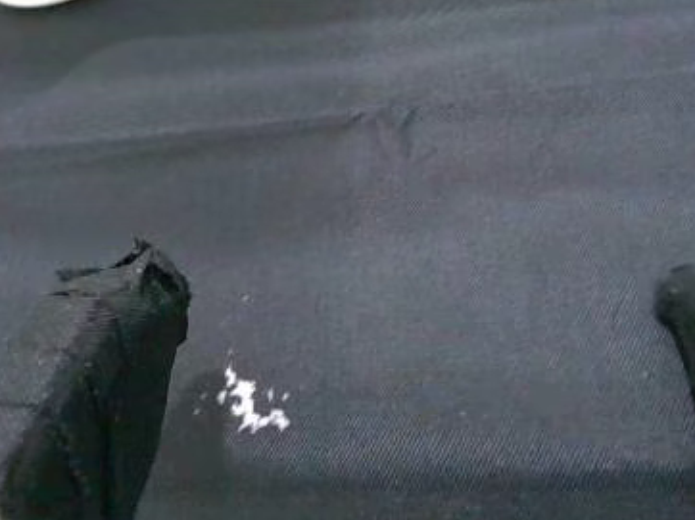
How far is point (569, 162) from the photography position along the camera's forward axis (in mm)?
127

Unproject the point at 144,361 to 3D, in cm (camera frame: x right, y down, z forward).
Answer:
(-2.4, 1.2, 9.5)

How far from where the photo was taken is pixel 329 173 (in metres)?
0.140

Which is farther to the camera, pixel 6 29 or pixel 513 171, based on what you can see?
pixel 6 29

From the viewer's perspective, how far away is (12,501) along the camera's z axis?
0.212 feet

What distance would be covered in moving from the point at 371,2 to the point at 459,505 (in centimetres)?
10.6

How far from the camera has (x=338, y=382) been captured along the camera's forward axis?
116 millimetres

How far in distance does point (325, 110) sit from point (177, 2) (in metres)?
0.056

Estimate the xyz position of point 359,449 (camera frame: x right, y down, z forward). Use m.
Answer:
(0.002, 0.026, 0.110)

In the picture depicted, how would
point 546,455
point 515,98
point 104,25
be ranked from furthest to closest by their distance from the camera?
point 104,25 → point 515,98 → point 546,455

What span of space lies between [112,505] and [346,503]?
35mm

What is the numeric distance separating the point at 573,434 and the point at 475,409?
13mm

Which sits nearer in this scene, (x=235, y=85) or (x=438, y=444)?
(x=438, y=444)

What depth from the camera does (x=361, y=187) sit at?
136 millimetres

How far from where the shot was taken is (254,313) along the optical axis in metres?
0.126

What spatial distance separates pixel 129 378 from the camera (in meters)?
0.088

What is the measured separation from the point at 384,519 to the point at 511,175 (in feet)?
0.189

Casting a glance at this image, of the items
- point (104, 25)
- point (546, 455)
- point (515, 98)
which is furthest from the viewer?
point (104, 25)

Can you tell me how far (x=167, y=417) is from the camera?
0.397 feet

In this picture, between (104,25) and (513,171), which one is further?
(104,25)

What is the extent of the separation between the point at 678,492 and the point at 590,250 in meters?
0.037

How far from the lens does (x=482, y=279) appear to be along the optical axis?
4.67 inches

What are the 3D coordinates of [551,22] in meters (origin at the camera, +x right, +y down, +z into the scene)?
(0.040, -0.046, 0.148)
